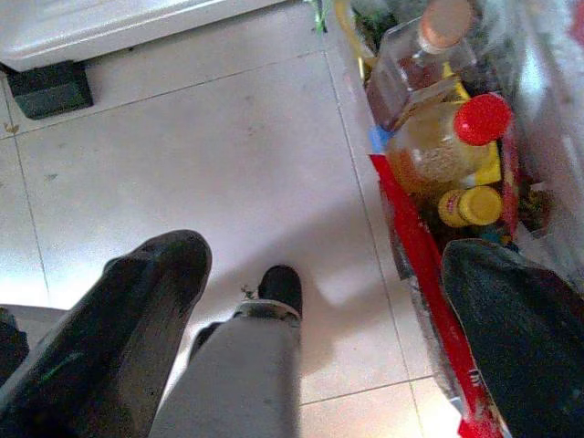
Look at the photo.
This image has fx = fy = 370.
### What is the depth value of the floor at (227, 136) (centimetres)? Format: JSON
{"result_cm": 64}

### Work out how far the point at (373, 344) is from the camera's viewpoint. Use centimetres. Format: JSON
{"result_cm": 63}

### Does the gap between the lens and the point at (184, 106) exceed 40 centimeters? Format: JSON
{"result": true}

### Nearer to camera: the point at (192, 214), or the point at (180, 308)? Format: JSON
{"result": "point at (180, 308)"}

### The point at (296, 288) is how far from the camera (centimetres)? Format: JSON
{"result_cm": 61}

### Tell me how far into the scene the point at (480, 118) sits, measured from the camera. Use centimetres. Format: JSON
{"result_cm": 26}

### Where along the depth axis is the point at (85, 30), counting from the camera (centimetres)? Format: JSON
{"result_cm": 57}

